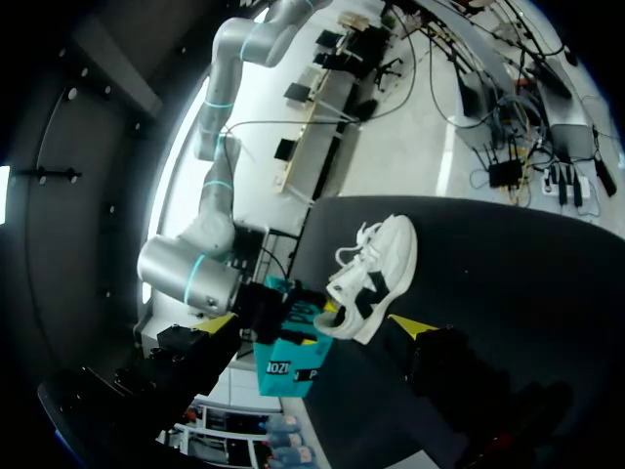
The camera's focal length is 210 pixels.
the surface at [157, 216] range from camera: 2.42 m
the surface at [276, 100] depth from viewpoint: 2.82 m
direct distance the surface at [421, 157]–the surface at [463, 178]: 0.50 m
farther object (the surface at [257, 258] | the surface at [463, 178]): The surface at [257, 258]
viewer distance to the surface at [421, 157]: 1.41 m
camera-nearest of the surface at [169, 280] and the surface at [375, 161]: The surface at [169, 280]
